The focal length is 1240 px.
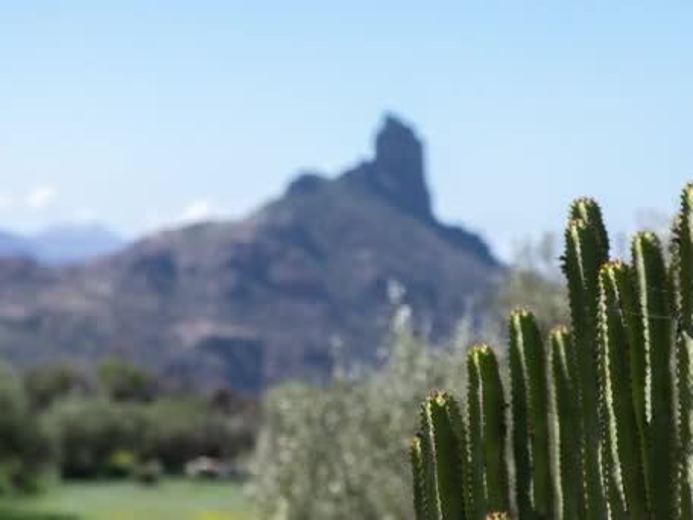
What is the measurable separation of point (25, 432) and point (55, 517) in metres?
10.2

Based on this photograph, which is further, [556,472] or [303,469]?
[303,469]

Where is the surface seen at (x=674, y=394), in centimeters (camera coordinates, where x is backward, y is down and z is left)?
(-445, 49, -118)

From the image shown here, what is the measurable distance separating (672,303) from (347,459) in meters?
13.4

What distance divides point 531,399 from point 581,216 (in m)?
0.81

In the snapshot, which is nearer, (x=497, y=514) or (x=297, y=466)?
(x=497, y=514)

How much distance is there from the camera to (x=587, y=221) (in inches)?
203

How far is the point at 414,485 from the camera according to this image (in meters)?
5.40

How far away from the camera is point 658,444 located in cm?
448

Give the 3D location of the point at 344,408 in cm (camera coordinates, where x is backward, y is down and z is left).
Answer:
(-2067, 248, 4)

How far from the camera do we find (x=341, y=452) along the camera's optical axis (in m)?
19.3

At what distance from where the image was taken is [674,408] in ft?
14.6

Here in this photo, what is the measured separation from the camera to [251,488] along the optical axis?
2317 cm

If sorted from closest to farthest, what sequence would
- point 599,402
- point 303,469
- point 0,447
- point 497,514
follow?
1. point 497,514
2. point 599,402
3. point 303,469
4. point 0,447

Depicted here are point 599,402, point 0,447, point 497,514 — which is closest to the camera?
point 497,514

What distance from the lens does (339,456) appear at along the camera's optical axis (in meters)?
19.2

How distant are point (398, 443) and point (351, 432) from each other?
2.12 meters

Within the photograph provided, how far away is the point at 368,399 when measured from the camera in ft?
63.2

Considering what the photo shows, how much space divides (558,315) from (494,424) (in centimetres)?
1870

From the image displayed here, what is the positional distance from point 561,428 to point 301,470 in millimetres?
14655

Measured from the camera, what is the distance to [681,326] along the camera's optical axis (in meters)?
4.49

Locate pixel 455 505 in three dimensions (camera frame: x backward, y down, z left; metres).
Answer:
(-4.92, 0.98, -0.43)

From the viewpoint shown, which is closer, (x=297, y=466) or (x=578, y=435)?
(x=578, y=435)
